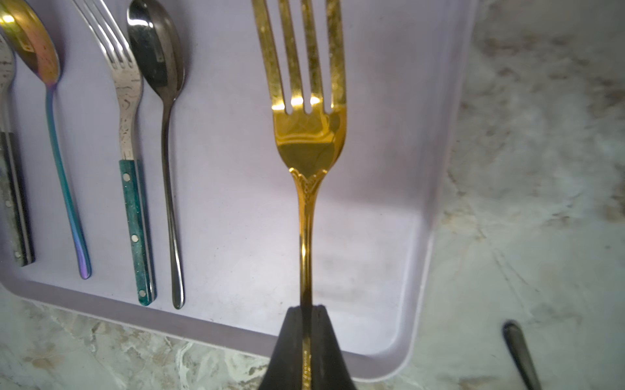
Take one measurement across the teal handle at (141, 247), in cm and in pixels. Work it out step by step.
Actual size ≈ 11.3 cm
Opposite edges: (129, 159), (149, 304)
Size in pixels = √((149 − 129)² + (304 − 159)²) = 146 px
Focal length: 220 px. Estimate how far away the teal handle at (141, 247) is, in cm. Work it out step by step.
Depth = focal length × actual size / size in pixels = 220 × 11.3 / 146 = 17.0 cm
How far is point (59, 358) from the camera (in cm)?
23.2
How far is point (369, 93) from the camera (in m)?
0.137
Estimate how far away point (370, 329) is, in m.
0.163
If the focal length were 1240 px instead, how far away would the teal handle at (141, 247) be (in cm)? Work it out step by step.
Depth = focal length × actual size / size in pixels = 1240 × 11.3 / 146 = 96.0 cm
